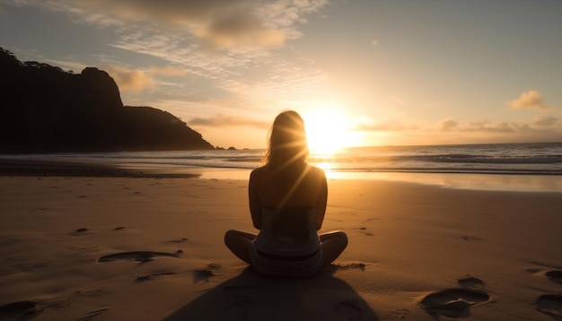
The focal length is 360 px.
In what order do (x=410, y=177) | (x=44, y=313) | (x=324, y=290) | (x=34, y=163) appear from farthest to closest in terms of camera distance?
(x=34, y=163) → (x=410, y=177) → (x=324, y=290) → (x=44, y=313)

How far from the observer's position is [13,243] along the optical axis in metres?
4.47

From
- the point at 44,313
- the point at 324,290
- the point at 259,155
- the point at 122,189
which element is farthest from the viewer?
the point at 259,155

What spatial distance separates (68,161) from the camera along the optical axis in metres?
30.0

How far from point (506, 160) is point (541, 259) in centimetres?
2707

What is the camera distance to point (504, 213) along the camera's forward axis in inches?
275

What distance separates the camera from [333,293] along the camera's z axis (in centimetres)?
315

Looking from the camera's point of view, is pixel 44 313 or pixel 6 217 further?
pixel 6 217

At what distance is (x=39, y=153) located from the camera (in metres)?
54.9

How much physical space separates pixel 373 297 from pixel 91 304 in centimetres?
230

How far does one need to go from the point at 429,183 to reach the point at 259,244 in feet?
37.6

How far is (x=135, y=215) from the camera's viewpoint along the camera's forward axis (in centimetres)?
654

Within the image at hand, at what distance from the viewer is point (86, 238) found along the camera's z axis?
4863 mm

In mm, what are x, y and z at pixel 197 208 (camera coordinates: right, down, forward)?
(-1737, 994, 7453)

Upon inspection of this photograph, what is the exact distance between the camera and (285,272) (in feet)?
11.3

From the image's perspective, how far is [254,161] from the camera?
33438 millimetres

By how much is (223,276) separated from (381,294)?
1.51 meters

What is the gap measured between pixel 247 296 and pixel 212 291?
322mm

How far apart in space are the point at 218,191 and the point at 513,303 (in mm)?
8346

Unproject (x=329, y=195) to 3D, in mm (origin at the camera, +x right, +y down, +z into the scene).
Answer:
(1285, 949, 9633)

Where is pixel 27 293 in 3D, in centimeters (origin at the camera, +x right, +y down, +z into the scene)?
(-210, 111, 299)

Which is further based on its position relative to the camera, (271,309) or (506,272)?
(506,272)
